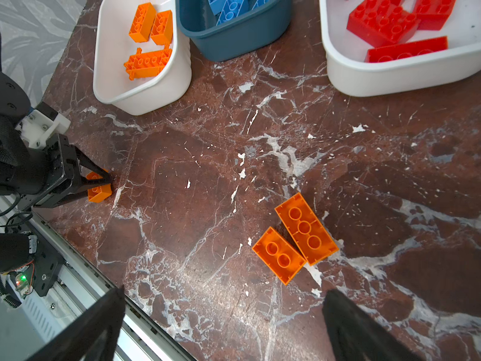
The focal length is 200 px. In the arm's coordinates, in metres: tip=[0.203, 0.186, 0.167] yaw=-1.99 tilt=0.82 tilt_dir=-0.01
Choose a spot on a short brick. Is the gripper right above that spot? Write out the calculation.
Short brick: pixel (279, 255)
Going straight down, the gripper lands at: (269, 266)
Offset right in the image ~ 0.011 m
Offset up in the image ~ 0.010 m
Image right, in the arm's axes = (cos(yaw), sin(yaw)) = (cos(-1.99), sin(-1.99)) = (-0.407, -0.913)
Image up, in the arm's axes = (-sin(yaw), cos(yaw)) = (0.913, -0.407)
Move = offset right * image right + offset up * image up = 0.011 * (-0.407, -0.913) + 0.010 * (0.913, -0.407) = (0.005, -0.014) m
New position = tip + move = (0.203, 0.186) + (0.005, -0.014) = (0.208, 0.172) m
Length of the move = sqrt(0.005**2 + (-0.014)**2) = 0.015 m
Lined up (within 0.02 m)? 0.015 < 0.02, so yes
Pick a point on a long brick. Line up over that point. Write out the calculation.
Long brick: pixel (305, 228)
Going straight down, the gripper lands at: (269, 266)
Offset right in the image ~ 0.040 m
Offset up in the image ~ 0.036 m
Image right, in the arm's axes = (cos(yaw), sin(yaw)) = (cos(-1.99), sin(-1.99)) = (-0.407, -0.913)
Image up, in the arm's axes = (-sin(yaw), cos(yaw)) = (0.913, -0.407)
Move = offset right * image right + offset up * image up = 0.040 * (-0.407, -0.913) + 0.036 * (0.913, -0.407) = (0.017, -0.051) m
New position = tip + move = (0.203, 0.186) + (0.017, -0.051) = (0.220, 0.135) m
Length of the move = sqrt(0.017**2 + (-0.051)**2) = 0.054 m
Already lined up (within 0.02 m)? 0.054 >= 0.02, so no
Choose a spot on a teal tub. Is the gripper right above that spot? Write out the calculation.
Teal tub: pixel (236, 43)
Going straight down, the gripper lands at: (269, 266)
Offset right in the image ~ -0.024 m
Offset up in the image ~ 0.274 m
Image right, in the arm's axes = (cos(yaw), sin(yaw)) = (cos(-1.99), sin(-1.99)) = (-0.407, -0.913)
Image up, in the arm's axes = (-sin(yaw), cos(yaw)) = (0.913, -0.407)
Move = offset right * image right + offset up * image up = -0.024 * (-0.407, -0.913) + 0.274 * (0.913, -0.407) = (0.260, -0.090) m
New position = tip + move = (0.203, 0.186) + (0.260, -0.090) = (0.463, 0.096) m
Length of the move = sqrt(0.260**2 + (-0.090)**2) = 0.275 m
Lined up (within 0.02 m)? 0.275 >= 0.02, so no
